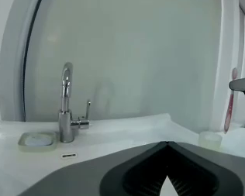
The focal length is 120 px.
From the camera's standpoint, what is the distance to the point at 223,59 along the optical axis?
0.855 meters

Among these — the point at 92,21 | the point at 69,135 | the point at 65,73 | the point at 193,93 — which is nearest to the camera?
the point at 65,73

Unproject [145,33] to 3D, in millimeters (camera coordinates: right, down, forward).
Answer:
(115, -378, 619)

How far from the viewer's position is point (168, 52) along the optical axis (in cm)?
69.7

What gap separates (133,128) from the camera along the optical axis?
1.795 ft

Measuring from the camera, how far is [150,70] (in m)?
0.685

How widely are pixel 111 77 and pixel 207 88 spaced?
2.996 feet

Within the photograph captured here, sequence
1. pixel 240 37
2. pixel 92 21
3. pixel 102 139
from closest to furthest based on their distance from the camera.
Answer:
pixel 102 139, pixel 92 21, pixel 240 37

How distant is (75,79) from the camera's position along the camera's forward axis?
0.571 m

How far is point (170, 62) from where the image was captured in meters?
0.717

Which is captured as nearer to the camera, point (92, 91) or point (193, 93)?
point (92, 91)

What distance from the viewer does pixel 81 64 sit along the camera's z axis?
0.564 m

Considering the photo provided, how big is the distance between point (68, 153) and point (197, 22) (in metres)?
1.173

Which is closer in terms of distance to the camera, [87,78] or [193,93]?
[87,78]

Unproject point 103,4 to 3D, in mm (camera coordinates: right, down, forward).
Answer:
(-132, -467, 514)

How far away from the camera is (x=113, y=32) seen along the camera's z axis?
0.569 meters

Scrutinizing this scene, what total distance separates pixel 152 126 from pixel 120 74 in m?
0.318

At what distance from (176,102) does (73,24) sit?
31.46 inches

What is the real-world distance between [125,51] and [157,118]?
40.5 centimetres

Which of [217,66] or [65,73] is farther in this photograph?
[217,66]

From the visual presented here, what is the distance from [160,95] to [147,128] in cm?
27.4

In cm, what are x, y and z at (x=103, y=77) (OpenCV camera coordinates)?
(-9.8, -10.4, 61.0)

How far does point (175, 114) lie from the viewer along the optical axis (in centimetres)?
83.0
